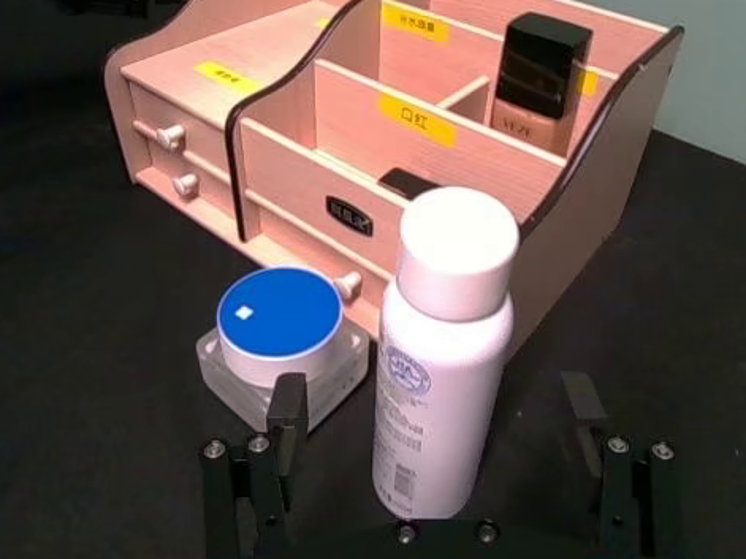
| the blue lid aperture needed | 5.3 centimetres. |
